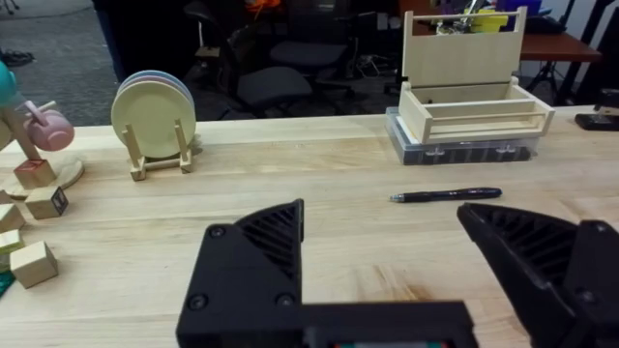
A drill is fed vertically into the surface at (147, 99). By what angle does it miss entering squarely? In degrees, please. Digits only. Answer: 73
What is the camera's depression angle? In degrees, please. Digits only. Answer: 38
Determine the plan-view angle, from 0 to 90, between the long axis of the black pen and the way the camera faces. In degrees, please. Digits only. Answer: 88
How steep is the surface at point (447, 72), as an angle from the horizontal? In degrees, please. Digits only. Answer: 82
